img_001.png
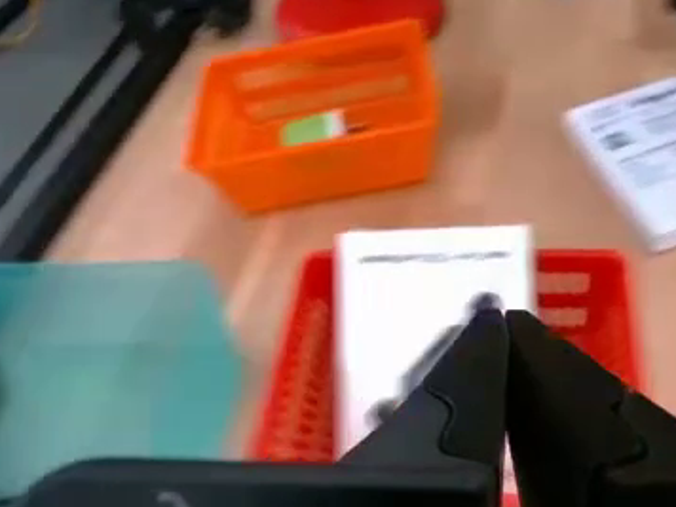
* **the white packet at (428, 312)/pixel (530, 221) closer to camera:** the white packet at (428, 312)
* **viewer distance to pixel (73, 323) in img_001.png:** 0.38m
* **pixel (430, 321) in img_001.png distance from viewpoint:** 0.27m
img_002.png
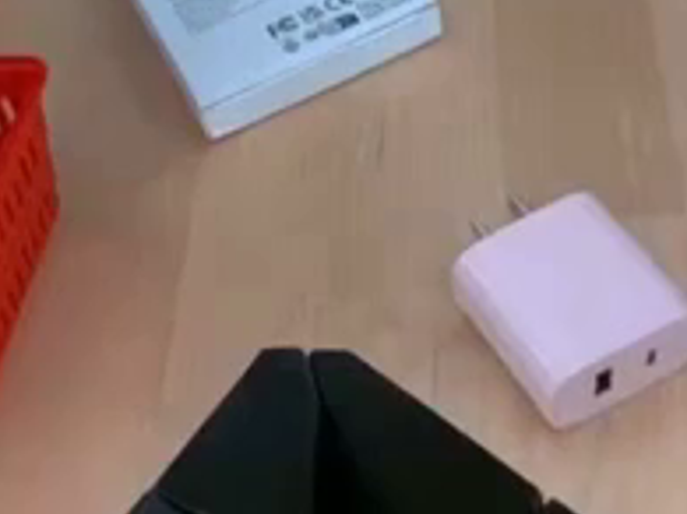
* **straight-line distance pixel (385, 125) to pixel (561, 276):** 0.10m
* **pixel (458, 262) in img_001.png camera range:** 0.27m
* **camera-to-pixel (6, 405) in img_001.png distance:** 0.37m
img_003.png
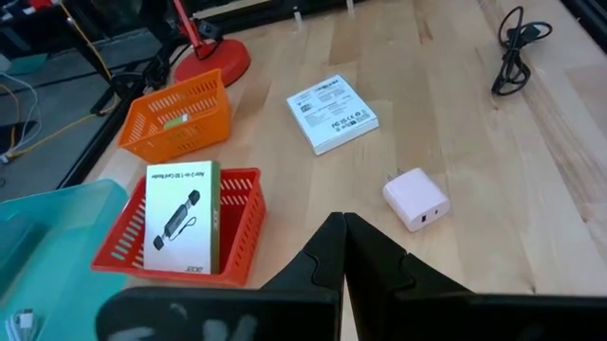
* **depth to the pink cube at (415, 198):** 0.28m
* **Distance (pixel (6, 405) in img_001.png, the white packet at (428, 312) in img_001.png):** 0.25m
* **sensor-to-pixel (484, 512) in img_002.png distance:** 0.07m
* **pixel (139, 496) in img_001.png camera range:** 0.04m
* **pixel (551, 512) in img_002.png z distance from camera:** 0.08m
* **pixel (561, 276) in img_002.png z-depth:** 0.29m
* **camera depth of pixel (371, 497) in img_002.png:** 0.08m
